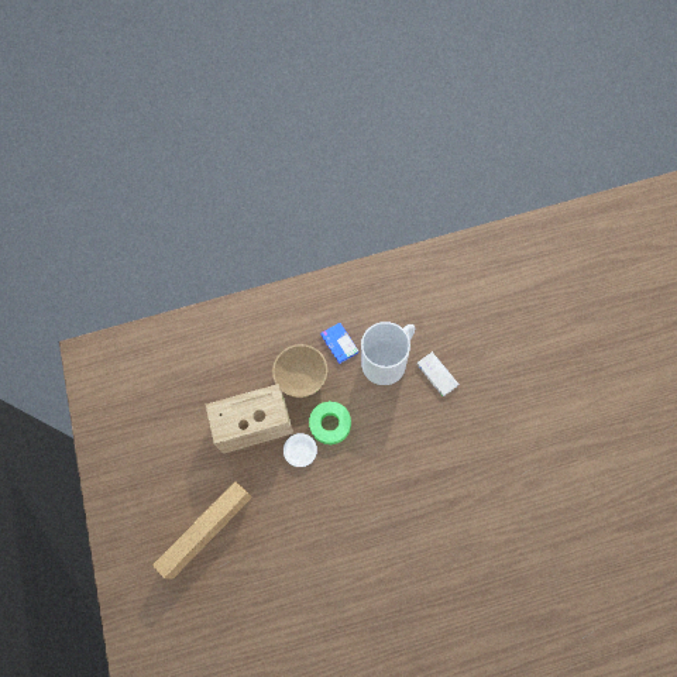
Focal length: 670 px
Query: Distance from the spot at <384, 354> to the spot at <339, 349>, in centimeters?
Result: 8.0 cm
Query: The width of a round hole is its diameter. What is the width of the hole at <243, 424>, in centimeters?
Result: 1.7 cm
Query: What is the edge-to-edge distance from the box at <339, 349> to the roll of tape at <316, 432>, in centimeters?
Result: 7.3 cm
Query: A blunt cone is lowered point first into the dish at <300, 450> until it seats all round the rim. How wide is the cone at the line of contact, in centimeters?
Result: 4.7 cm
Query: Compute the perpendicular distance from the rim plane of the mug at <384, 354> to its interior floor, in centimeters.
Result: 9.7 cm
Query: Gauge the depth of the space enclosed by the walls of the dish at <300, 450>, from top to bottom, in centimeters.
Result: 0.9 cm
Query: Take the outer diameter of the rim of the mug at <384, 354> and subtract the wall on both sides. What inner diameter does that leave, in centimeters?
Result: 7.4 cm
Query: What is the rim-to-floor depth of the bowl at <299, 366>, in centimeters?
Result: 3.2 cm
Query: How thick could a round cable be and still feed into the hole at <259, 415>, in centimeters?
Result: 2.0 cm
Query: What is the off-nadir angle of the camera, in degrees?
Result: 21 degrees
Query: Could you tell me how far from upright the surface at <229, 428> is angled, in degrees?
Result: 90 degrees
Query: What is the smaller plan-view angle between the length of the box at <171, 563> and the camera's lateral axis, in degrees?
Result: 46 degrees
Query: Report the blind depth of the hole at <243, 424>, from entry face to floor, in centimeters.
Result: 2.6 cm
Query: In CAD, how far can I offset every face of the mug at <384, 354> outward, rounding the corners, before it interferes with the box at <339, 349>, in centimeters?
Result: 1.0 cm
